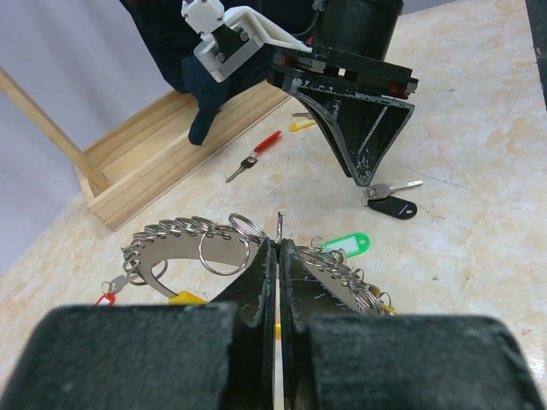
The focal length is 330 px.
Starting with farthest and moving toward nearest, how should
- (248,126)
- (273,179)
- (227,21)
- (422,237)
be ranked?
(248,126) → (273,179) → (422,237) → (227,21)

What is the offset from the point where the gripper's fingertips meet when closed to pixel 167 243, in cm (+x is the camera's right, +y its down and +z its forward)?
(-5.6, 0.0, 1.6)

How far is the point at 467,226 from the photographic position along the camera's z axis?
0.271 meters

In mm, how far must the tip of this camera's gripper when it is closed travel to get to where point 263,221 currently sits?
222

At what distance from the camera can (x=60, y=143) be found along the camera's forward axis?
1.564 ft

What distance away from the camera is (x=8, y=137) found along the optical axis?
53.8cm

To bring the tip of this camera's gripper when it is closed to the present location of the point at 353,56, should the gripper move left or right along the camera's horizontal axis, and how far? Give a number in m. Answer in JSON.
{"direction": "right", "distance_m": 0.048}

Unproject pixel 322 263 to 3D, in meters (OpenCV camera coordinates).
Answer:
(0.022, 0.029, 0.167)

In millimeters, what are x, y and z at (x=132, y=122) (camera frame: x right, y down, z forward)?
(-280, -160, 641)

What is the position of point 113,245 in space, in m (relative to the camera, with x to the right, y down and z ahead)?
(-0.225, 0.055, 0.454)

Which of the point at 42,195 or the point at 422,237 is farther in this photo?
the point at 42,195

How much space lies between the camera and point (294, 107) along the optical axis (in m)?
0.525

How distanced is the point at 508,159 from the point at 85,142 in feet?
2.247

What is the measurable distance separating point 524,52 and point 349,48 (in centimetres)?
31.2

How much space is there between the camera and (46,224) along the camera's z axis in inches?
22.85

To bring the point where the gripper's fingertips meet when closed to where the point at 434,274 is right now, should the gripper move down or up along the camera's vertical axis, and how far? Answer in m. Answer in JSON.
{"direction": "down", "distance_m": 0.034}

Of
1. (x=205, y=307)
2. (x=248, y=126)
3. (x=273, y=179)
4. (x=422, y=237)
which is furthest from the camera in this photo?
(x=248, y=126)

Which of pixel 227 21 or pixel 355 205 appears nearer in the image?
pixel 227 21

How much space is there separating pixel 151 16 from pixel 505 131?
1.665 feet

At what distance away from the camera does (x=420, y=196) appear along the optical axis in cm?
31.0

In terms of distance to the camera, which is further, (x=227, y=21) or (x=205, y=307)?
(x=227, y=21)

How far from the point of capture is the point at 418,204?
0.305 m

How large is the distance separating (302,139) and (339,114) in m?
0.207

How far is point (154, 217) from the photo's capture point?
1.521ft

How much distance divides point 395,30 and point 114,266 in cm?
58.5

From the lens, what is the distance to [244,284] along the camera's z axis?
94 mm

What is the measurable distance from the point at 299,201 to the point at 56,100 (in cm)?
52.2
